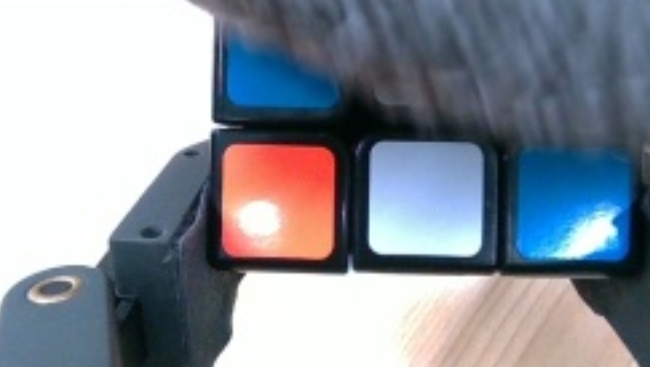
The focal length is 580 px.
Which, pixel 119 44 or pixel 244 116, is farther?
pixel 119 44

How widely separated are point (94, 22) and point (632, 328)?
11.06 inches

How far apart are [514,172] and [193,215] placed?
1.76 inches

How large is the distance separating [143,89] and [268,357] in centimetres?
13.8

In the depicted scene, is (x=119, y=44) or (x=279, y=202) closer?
(x=279, y=202)

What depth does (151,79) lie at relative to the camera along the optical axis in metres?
0.256

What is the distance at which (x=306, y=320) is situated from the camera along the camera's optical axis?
17.4 cm

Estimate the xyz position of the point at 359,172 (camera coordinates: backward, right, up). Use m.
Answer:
(-0.080, 0.005, 0.002)

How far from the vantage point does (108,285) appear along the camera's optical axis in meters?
0.073

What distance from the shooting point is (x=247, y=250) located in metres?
0.083

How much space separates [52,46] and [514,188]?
275 mm

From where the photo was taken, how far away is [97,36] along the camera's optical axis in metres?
0.285

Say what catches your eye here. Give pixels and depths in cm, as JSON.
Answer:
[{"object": "puzzle cube", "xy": [426, 199], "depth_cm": 7.9}]

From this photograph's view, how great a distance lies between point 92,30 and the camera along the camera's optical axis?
0.945 ft

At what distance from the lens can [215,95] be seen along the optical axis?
3.25 inches

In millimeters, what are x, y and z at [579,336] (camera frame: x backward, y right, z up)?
(-150, 67, -40)

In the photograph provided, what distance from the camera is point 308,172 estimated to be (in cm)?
8.1
